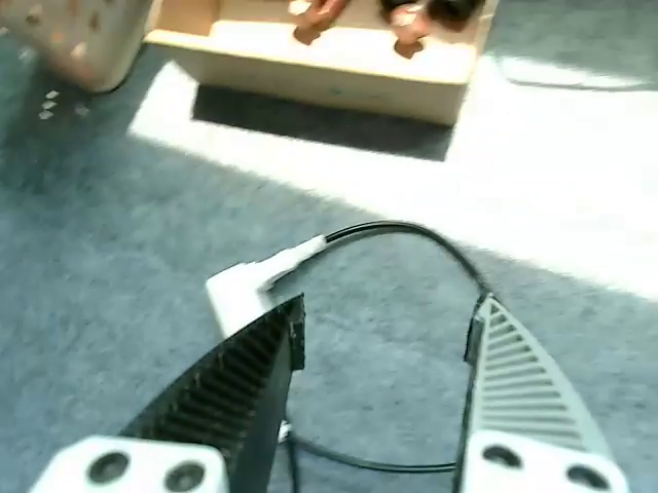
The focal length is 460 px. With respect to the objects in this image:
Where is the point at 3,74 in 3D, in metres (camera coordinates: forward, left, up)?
(0.298, 0.210, 0.112)

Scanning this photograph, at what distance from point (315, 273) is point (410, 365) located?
0.067m

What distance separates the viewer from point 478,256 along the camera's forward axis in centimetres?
22.7

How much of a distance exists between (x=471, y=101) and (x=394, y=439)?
172mm

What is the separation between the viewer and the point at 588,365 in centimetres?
21.3

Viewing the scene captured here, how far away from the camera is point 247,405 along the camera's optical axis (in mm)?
91

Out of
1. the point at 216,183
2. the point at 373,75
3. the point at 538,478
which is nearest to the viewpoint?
the point at 538,478

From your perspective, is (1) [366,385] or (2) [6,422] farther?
(2) [6,422]

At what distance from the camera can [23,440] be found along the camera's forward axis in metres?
0.275

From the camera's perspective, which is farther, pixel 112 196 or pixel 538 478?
pixel 112 196

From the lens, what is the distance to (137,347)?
0.263 m

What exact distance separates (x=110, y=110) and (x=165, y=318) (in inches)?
5.09

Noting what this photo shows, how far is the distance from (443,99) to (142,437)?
181 millimetres

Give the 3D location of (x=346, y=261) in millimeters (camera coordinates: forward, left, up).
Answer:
(241, -9, -7)

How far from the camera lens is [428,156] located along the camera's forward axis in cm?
23.5

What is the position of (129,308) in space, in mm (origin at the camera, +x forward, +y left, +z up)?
(266, 114, -35)

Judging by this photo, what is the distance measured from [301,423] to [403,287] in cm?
8.8

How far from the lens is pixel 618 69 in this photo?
21.9 centimetres

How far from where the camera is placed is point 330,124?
24.8 cm

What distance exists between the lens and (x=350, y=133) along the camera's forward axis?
9.65 inches

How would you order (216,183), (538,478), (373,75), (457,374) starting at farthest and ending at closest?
(216,183), (457,374), (373,75), (538,478)

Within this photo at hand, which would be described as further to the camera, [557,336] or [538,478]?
[557,336]

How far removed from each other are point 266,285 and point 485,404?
159 mm
